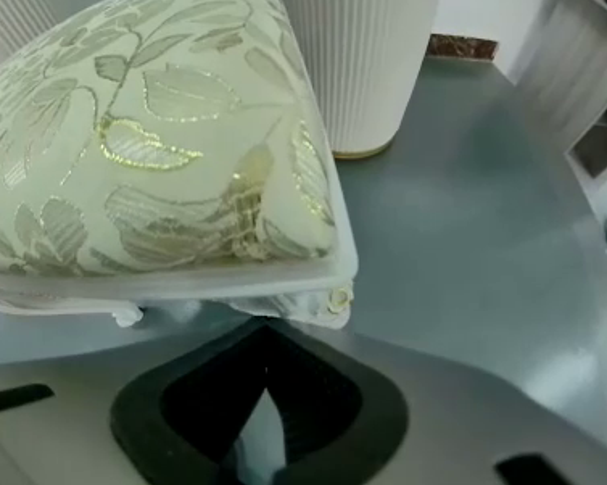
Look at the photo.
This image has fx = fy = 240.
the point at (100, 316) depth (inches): 15.8
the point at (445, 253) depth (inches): 17.7
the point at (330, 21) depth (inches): 10.0
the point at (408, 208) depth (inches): 18.9
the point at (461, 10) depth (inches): 20.4
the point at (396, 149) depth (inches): 20.9
